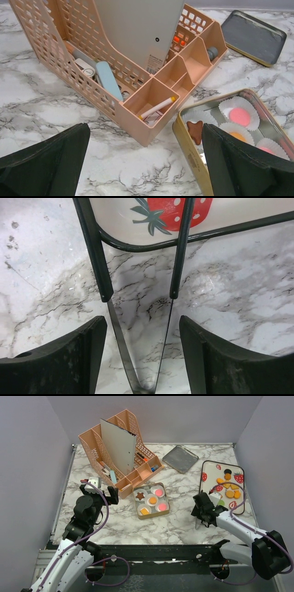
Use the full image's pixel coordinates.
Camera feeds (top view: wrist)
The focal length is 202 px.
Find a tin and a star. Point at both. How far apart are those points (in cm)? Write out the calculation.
Tin: pixel (193, 157), depth ≈ 35.1 cm
Star: pixel (195, 130), depth ≈ 39.9 cm
Offset across the image ≈ 4.3 cm
Depth offset = 39.9 − 35.1 = 4.8 cm
Distance = √(offset across the image² + depth offset²) = √(4.3² + 4.8²) = 6.4 cm
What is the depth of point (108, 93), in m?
0.330
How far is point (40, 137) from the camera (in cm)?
36.7
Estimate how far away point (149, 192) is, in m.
0.344
